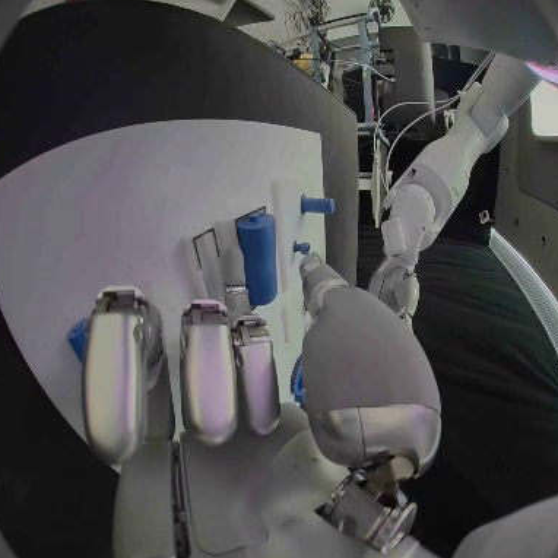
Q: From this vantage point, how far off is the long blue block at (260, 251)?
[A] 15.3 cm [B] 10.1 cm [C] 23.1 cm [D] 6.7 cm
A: [A] 15.3 cm
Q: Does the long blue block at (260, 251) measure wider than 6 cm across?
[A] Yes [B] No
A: [B] No
